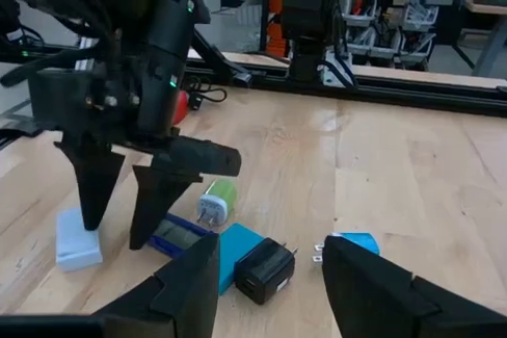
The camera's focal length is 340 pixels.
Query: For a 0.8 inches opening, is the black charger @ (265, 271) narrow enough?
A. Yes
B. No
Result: B
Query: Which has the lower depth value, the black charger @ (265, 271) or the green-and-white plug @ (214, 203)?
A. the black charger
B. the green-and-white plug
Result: A
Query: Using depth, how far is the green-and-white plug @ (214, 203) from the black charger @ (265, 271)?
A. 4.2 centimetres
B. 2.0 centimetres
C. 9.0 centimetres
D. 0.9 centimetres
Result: C
